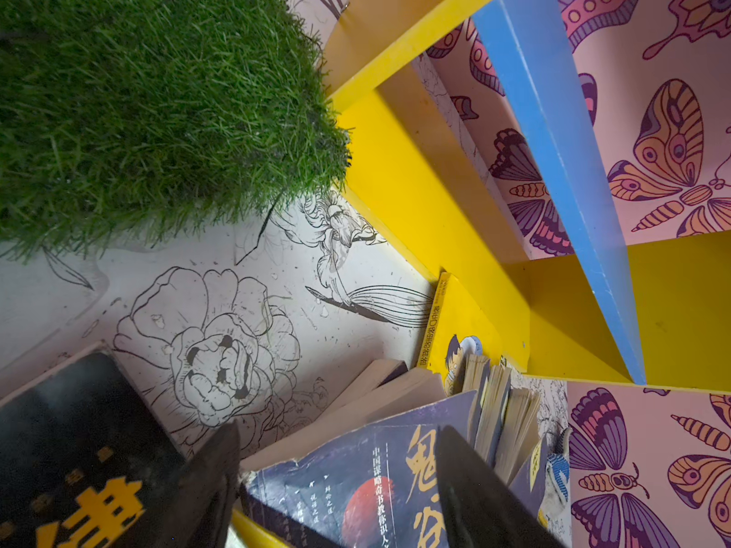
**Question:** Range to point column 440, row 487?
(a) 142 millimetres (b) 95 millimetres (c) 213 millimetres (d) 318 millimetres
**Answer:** (b)

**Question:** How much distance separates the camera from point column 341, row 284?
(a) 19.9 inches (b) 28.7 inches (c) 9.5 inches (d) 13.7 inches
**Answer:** (c)

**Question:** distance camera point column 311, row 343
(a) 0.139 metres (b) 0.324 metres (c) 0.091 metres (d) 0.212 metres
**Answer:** (d)

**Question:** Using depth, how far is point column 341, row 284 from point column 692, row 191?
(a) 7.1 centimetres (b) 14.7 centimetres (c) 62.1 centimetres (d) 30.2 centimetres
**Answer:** (c)

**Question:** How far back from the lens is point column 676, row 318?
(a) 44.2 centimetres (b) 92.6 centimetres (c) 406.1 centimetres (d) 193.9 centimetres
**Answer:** (a)

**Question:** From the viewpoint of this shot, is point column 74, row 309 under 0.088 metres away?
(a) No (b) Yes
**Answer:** (a)

